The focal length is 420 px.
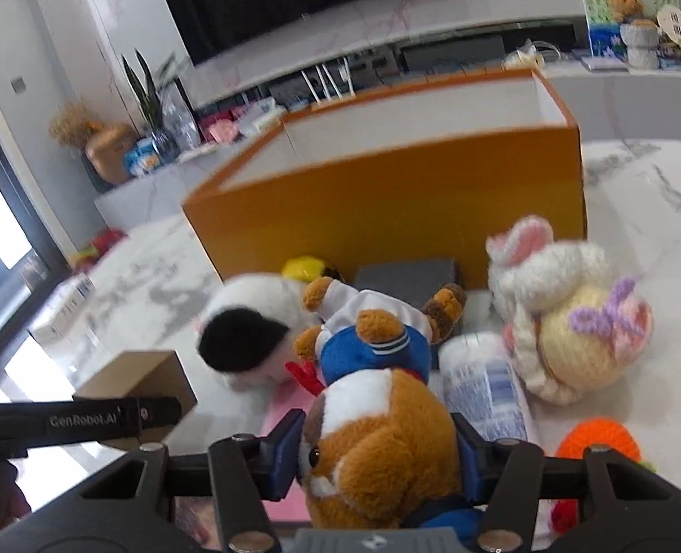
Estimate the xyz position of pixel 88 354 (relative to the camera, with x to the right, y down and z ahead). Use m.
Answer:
(-0.298, 0.082, 0.427)

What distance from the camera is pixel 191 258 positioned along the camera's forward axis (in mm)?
525

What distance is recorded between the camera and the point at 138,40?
1768 millimetres

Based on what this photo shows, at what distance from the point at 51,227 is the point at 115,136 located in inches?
29.00

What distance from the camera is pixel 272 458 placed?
94mm

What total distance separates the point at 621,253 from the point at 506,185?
0.117 m

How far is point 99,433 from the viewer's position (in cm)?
16.1

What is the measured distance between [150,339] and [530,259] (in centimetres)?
35.9

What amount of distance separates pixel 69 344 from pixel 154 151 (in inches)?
70.19

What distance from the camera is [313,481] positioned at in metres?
0.101

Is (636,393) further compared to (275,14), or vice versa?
(275,14)

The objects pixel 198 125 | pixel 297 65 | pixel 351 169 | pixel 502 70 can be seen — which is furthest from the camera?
pixel 198 125

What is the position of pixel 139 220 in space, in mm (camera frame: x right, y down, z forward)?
(-1153, -342, 2228)

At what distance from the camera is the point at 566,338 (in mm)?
172

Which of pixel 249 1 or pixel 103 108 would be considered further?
pixel 103 108

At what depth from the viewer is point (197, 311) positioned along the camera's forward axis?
15.89 inches

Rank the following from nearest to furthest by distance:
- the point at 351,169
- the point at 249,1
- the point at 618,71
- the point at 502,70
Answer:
1. the point at 351,169
2. the point at 502,70
3. the point at 618,71
4. the point at 249,1

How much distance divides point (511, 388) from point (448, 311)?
5.1 centimetres

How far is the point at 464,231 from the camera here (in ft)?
0.863

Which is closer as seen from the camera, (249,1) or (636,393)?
(636,393)

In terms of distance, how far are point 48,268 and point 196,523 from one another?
110.65 inches

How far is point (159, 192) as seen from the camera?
2.045m

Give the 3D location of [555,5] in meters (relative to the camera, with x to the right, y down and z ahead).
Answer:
(0.751, -1.032, 1.174)
